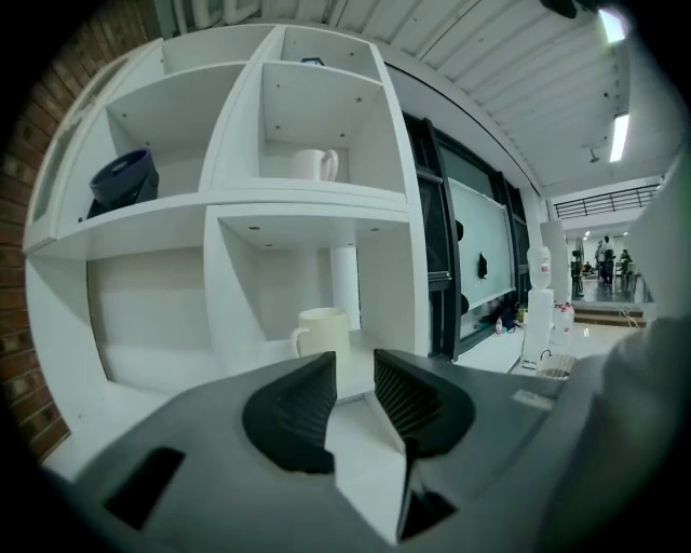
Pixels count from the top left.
**Question:** Range to pixel (254, 350)?
**Answer:** 26.6 cm

**Question:** Give the depth of pixel (378, 151) relative to the camera.
**Answer:** 29.1 cm

**Question:** From this vantage point, how far off is pixel (350, 407)?
**Answer:** 41.1 cm

**Question:** So how far away from us is pixel (321, 282) in this picture?
**Answer:** 50.0 cm

**Question:** Which is closer to the camera if you compare pixel (335, 243) and pixel (360, 214)?
**Answer:** Pixel (360, 214)

**Question:** How far from pixel (378, 151) is pixel (252, 301)?
**Answer:** 40.0 cm

